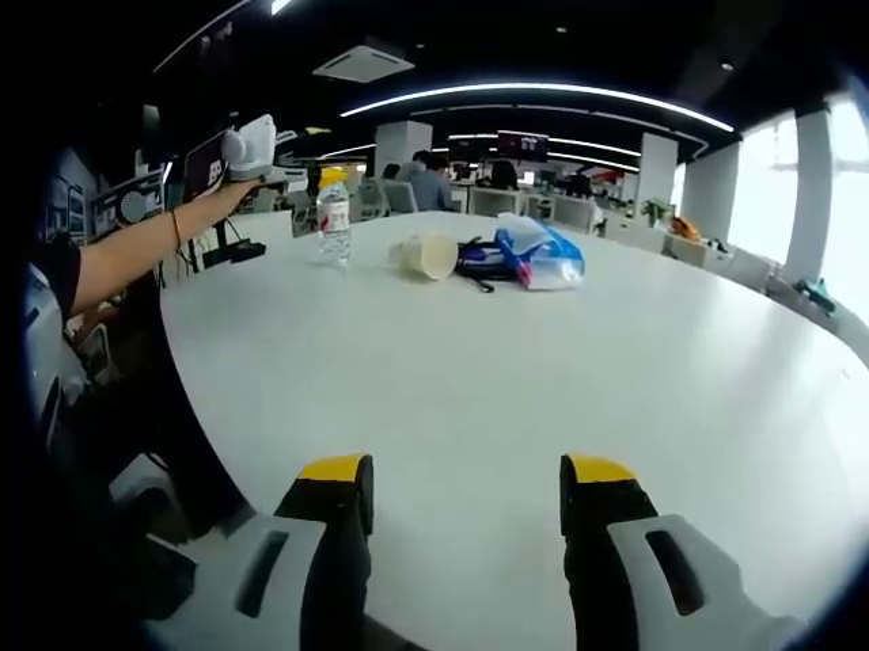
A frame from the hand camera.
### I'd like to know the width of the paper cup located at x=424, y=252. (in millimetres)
I'd estimate 61 mm.

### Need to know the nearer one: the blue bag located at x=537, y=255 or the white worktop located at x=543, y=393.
The white worktop sits closer.

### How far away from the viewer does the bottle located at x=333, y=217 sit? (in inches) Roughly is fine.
Roughly 17 in.

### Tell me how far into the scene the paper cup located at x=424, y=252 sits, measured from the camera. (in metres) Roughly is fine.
The depth is 0.39 m.

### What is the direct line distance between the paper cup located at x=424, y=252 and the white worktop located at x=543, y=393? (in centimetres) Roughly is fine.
Roughly 26 cm in a straight line.

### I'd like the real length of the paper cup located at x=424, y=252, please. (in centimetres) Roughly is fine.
Maybe 10 cm.

